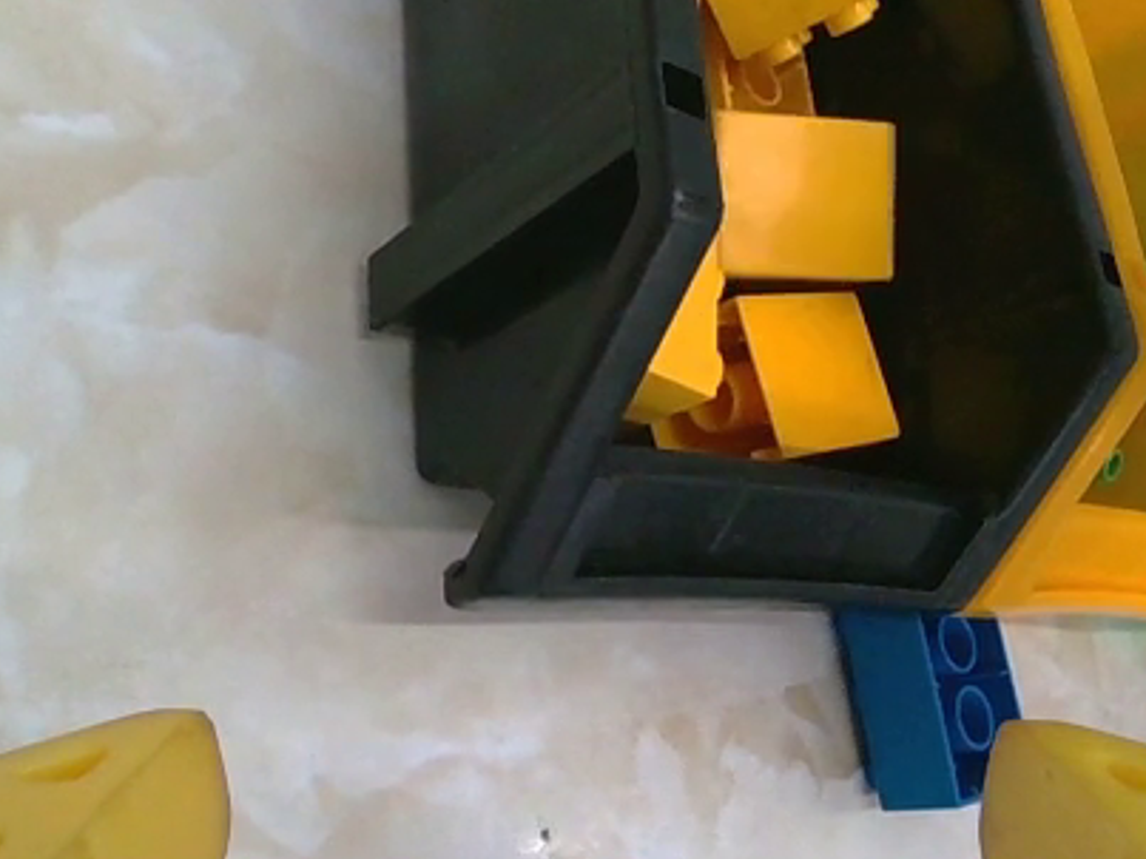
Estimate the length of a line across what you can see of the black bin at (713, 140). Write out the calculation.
Actual span ≈ 12.9 cm
Opposite edges: (411, 145), (1073, 136)
Span in the image = √((1073 − 411)² + (145 − 136)²) = 662 px
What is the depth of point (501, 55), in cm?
18.8
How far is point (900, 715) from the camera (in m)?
0.23
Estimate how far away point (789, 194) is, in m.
0.22
